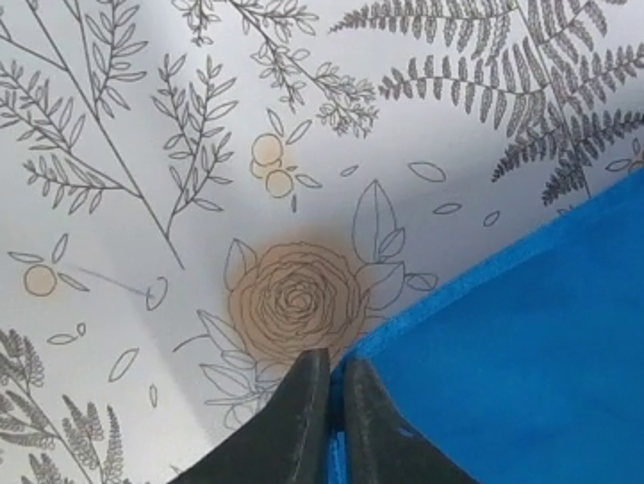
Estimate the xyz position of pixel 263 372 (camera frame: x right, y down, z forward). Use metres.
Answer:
(-0.019, 0.041, 0.221)

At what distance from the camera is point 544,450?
0.765ft

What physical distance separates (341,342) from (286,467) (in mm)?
139

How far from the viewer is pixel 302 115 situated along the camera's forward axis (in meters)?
0.211

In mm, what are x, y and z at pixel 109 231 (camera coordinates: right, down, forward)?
(-62, -3, 208)

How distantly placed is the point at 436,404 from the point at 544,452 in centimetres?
4.4

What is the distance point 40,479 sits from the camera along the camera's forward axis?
21.7 cm

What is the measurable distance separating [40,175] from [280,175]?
0.226ft

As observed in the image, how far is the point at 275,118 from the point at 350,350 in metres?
0.074

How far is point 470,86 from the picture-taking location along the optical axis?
21.6cm

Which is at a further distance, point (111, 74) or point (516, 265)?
point (516, 265)

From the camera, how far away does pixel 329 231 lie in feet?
0.711

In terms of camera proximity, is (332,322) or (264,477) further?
(332,322)

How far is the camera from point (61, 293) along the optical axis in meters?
0.209

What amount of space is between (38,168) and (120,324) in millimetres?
51

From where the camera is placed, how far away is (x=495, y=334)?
0.226 m

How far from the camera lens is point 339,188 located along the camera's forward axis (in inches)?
8.48

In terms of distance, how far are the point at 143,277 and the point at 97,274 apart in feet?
0.044

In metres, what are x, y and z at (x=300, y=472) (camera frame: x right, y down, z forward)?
(-0.003, 0.028, 0.084)

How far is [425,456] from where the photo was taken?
89 millimetres

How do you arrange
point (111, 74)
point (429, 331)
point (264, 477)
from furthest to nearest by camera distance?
point (429, 331)
point (111, 74)
point (264, 477)

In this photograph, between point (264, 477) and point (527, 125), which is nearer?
point (264, 477)

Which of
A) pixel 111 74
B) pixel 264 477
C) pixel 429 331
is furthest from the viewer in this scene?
pixel 429 331
